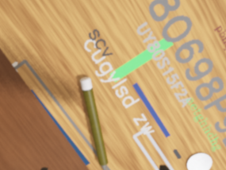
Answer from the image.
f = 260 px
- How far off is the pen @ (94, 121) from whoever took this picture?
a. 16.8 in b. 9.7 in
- b.
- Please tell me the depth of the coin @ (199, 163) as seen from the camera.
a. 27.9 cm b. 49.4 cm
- a.
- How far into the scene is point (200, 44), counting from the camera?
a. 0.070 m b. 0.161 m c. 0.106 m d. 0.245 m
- d.
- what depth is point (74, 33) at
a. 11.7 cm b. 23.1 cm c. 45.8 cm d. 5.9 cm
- b.
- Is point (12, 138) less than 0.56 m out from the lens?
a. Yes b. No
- a.
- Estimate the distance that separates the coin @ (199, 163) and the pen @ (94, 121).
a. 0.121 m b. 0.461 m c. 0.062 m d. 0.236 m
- a.
